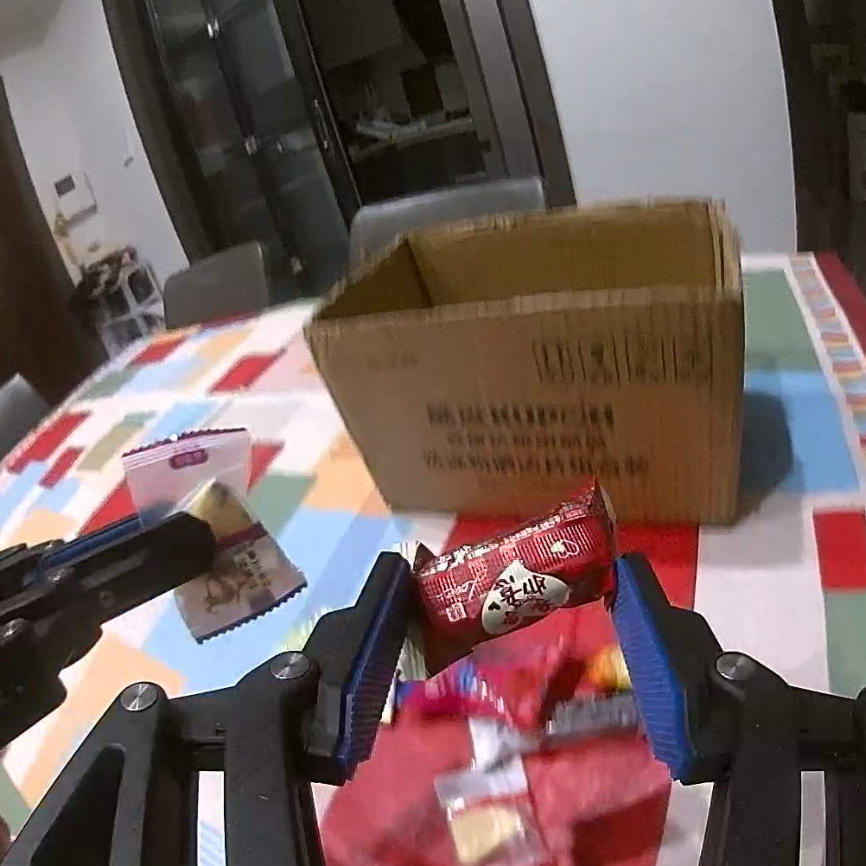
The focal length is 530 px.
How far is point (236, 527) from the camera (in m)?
0.139
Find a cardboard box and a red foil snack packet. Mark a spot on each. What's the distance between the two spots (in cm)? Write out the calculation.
Cardboard box: pixel (500, 361), depth ≈ 25.5 cm
Red foil snack packet: pixel (491, 588), depth ≈ 11.5 cm
Offset in the image plane ≈ 6.6 cm
Depth offset = 25.5 - 11.5 = 14.0 cm
Total distance = sqrt(offset in the image plane^2 + depth offset^2) = sqrt(6.6^2 + 14.0^2) = 15.5 cm
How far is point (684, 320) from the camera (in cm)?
21.2
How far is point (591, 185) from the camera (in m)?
1.315
